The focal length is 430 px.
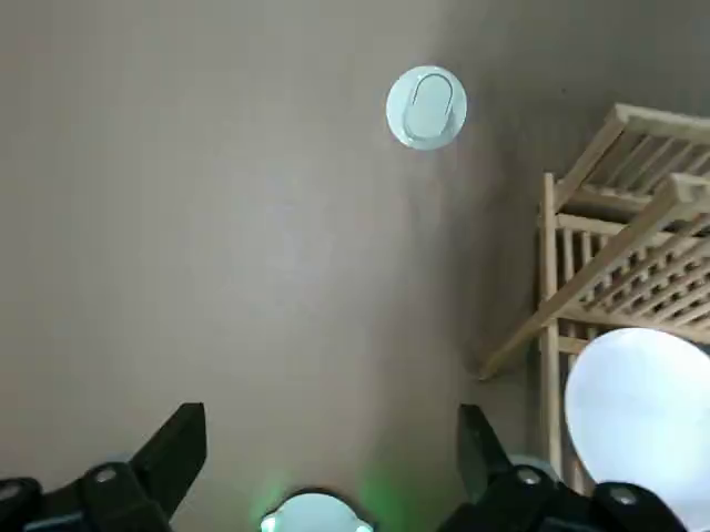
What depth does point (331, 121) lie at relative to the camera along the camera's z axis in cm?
54.4

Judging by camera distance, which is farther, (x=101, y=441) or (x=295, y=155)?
(x=101, y=441)

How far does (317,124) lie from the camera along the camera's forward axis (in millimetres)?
546

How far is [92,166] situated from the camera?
1.902 feet

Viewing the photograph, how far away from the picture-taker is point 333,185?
22.43 inches

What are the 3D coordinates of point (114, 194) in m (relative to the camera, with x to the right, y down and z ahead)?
(-0.334, -0.107, 0.590)

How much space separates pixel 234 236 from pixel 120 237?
0.546 ft

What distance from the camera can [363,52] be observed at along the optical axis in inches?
20.31

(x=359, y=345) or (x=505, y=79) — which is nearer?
(x=505, y=79)

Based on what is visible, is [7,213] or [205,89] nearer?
[205,89]

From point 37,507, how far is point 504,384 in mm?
639

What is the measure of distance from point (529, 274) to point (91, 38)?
2.106 ft

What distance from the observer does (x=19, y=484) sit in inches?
3.72

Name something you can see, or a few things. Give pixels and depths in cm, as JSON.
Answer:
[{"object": "rack", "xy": [604, 254], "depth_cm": 36.0}]

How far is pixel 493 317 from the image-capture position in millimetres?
616

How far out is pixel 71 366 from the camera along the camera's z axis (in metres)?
0.676

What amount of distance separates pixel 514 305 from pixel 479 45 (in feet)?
1.116

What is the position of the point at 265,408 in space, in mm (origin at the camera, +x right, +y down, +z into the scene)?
(-145, 217, 684)
